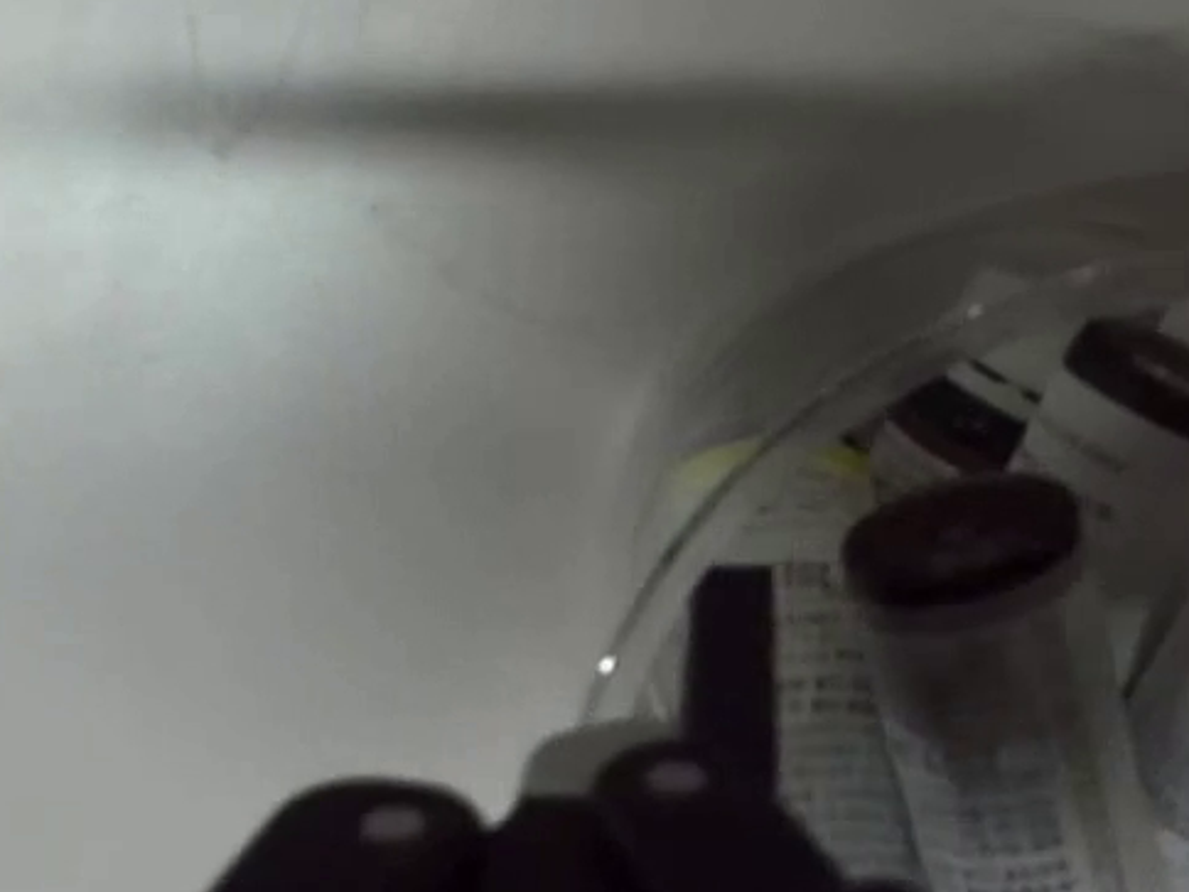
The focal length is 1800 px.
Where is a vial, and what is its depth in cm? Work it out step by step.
Location: (998, 684)
Endpoints: (904, 803), (1132, 750)
Size in pixels = sqrt((1132 - 904)**2 + (803 - 750)**2) = 234 px
Actual size ~ 2.5 cm
Depth = focal length * actual size / size in pixels = 1800 * 2.5 / 234 = 19.2 cm
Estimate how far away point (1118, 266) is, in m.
0.232
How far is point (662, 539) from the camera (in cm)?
23.3
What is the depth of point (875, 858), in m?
0.190
